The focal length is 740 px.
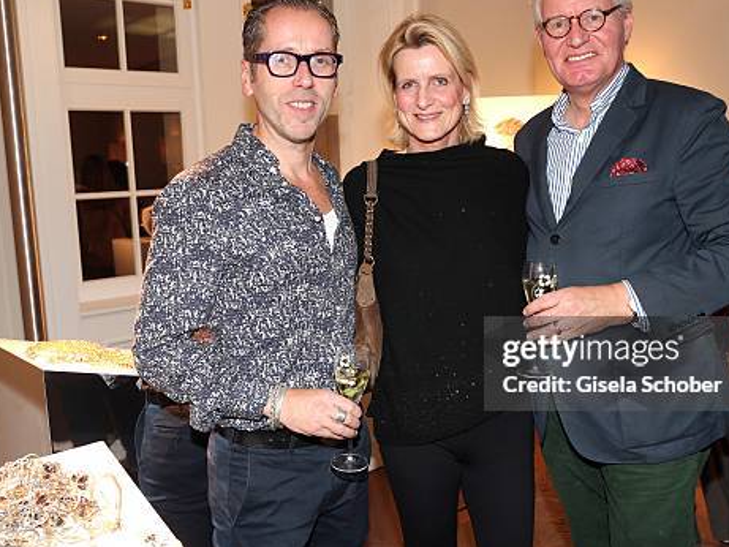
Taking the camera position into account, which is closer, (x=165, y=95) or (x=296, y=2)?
(x=296, y=2)

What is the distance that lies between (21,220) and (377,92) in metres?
2.36

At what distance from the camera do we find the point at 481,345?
1.72 metres

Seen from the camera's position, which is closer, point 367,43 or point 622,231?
point 622,231

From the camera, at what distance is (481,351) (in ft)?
5.63

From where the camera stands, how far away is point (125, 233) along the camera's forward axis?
395 centimetres

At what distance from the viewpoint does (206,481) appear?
7.43 ft

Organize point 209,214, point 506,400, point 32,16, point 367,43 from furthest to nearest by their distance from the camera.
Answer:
1. point 367,43
2. point 32,16
3. point 506,400
4. point 209,214

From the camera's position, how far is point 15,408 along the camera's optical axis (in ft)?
8.10

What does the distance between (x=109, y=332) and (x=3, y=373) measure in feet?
4.23

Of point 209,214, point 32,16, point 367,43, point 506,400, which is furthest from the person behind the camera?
point 367,43

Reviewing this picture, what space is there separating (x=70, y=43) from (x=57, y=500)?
2909 mm

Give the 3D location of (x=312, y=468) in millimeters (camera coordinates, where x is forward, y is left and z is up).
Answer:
(1548, 107, -404)

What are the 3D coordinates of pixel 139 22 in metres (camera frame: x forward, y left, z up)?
(3.86, 1.16, 1.30)

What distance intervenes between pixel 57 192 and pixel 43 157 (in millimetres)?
171

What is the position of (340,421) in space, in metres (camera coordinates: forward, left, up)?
(1.39, 0.04, -0.28)

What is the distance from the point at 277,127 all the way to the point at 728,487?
2754 mm

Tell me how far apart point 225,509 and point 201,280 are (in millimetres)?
488

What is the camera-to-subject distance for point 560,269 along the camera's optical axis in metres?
1.66

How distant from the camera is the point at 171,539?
4.16 feet

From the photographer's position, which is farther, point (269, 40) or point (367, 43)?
point (367, 43)

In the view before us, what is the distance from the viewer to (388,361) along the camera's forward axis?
5.77 feet

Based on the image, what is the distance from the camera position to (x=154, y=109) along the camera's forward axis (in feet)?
12.8
